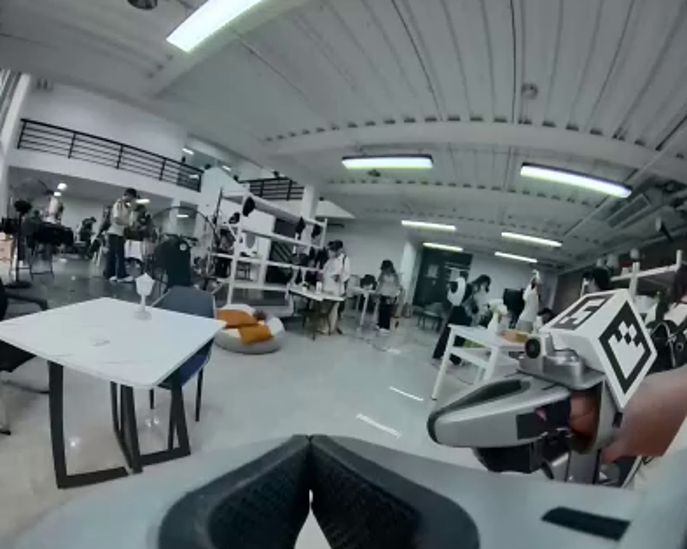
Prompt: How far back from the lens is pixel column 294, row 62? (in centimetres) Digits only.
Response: 208

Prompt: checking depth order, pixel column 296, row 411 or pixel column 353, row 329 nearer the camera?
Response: pixel column 296, row 411

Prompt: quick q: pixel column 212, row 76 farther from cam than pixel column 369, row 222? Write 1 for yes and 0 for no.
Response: 0

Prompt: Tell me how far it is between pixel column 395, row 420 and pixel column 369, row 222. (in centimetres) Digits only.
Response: 448

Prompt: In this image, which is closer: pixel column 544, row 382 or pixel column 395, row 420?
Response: pixel column 544, row 382

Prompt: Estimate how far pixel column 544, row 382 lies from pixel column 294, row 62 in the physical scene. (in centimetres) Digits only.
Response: 284

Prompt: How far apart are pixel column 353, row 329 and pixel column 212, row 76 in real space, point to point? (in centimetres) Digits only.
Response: 450

